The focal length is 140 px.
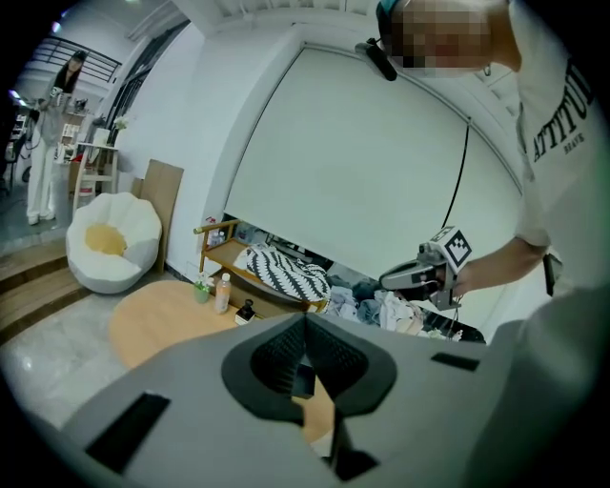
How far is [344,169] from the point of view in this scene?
0.955 metres

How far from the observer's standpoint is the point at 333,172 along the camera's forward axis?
0.972 m

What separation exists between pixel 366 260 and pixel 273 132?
125.0 centimetres

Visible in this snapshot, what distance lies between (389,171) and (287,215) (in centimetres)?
84.2

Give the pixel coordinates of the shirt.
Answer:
(558, 119)

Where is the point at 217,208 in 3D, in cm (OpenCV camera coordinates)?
(-72.0, -28.0, 106.2)

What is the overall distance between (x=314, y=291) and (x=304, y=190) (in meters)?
0.725

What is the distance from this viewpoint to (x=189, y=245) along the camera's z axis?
1.027 metres

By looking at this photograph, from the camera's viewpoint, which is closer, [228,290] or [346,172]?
[228,290]

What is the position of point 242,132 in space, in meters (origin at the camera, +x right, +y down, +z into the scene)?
(-0.480, -0.845, 0.890)

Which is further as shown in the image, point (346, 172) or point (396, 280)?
point (346, 172)

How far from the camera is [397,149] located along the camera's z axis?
0.862 m

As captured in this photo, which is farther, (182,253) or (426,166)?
(182,253)

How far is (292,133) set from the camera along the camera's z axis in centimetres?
94.0

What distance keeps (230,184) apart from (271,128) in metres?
0.563

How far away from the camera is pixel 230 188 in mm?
1089

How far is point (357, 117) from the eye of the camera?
848 millimetres

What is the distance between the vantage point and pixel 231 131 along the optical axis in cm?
79.4
